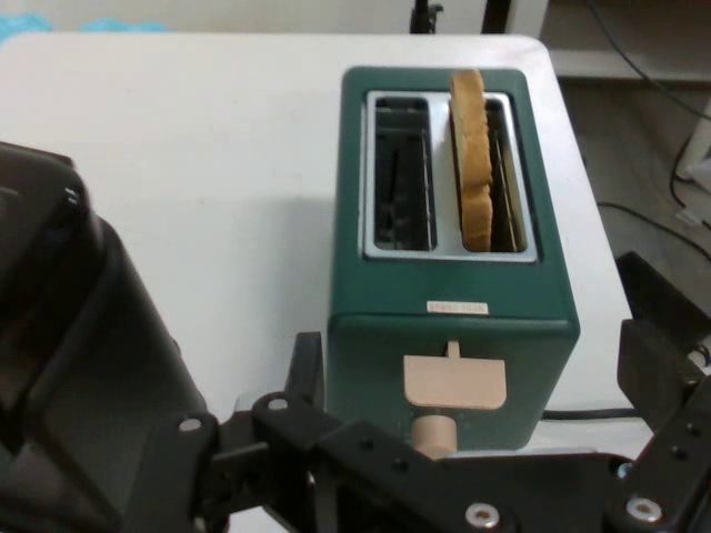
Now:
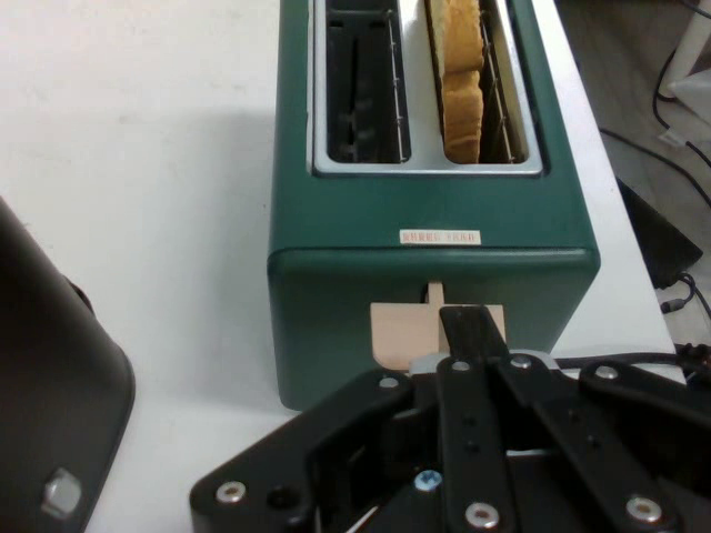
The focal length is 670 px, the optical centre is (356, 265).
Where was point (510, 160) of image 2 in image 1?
[514, 249]
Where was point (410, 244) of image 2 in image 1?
[435, 312]
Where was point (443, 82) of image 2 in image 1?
[462, 192]
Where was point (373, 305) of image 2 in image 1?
[406, 357]
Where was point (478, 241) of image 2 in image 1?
[486, 311]
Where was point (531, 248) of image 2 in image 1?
[526, 318]
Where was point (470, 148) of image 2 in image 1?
[483, 240]
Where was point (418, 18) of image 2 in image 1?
[445, 140]
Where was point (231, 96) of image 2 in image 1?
[290, 182]
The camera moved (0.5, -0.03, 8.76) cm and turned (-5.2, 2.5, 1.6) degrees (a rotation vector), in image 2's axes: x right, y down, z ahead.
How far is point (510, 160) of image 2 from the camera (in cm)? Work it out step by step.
Match in image 1: (514, 249)
Lens distortion: small
With the camera's turn undone = (514, 249) rotated by (5.2, -2.5, -1.6) degrees = (483, 184)
Shift in x = 483 - 510 = -27 px
Pixels from centre = 483 - 356 = 127 px
Depth = (focal length * move right - pixels from centre * move ahead) / shift = (670 * 0.5 - 127 * 8.76) / (-27) = (335 - 1112.52) / (-27) = -777.52 / (-27) = 28.8 cm
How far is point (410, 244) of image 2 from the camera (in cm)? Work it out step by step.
Match in image 1: (435, 312)
Lens distortion: small
With the camera's turn undone = (435, 312) rotated by (5.2, -2.5, -1.6) degrees = (406, 249)
Shift in y = 249 - 244 = 5 px, too small to triangulate
Depth by eye ~ 24.8 cm
